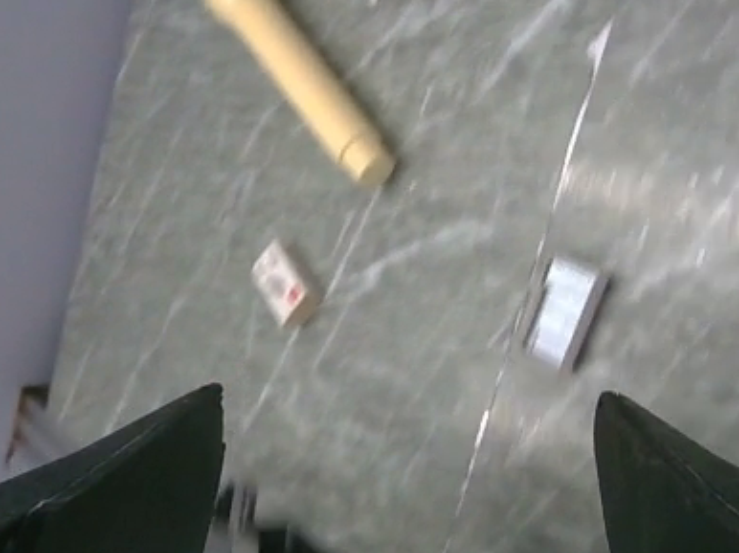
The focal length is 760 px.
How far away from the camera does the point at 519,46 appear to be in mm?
416

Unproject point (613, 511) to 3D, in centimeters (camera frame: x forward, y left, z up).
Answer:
(12.6, -4.3, -4.1)

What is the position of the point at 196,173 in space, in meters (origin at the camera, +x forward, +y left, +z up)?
(0.629, 0.139, 0.083)

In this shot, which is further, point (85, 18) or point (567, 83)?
point (85, 18)

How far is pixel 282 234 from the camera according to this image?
0.545m

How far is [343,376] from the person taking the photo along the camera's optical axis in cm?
48.8

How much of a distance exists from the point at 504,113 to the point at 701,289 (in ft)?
0.494

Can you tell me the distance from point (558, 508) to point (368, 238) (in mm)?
205

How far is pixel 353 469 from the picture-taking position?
0.474 m

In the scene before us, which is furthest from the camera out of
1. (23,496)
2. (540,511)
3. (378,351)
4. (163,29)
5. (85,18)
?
(85,18)

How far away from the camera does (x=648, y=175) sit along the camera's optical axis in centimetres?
35.6

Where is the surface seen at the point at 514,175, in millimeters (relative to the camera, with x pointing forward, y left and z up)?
(410, -79, 55)

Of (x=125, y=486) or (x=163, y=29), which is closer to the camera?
(x=125, y=486)

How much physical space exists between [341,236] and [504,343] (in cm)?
14.8

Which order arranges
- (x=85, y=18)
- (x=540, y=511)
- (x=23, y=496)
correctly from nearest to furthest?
1. (x=23, y=496)
2. (x=540, y=511)
3. (x=85, y=18)

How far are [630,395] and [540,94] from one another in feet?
0.547

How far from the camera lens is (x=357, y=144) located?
46.1 centimetres

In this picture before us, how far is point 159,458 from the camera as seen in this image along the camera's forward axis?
0.117 m

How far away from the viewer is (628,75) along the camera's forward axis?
36.8 centimetres

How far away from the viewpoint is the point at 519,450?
0.389 m

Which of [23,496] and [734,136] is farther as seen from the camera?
[734,136]

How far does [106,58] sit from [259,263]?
13.98 inches

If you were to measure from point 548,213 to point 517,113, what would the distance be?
0.199 ft
